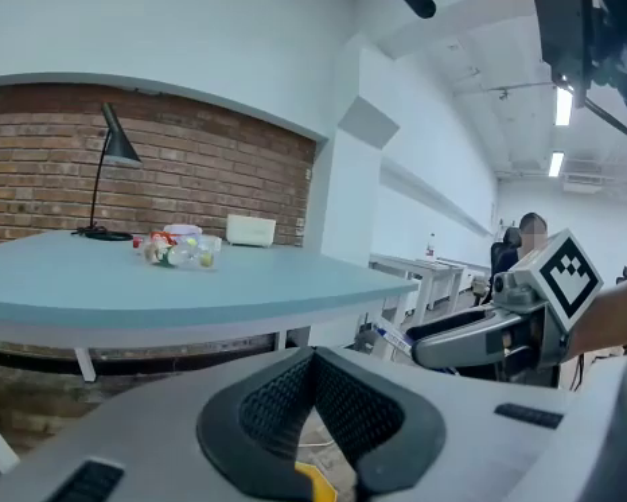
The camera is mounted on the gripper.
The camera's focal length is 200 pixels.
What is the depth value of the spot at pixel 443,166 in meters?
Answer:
1.97
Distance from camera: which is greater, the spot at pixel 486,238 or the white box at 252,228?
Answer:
spot at pixel 486,238
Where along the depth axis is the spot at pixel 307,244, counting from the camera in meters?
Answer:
1.20
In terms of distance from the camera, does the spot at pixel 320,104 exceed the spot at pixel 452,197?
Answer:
Nope.
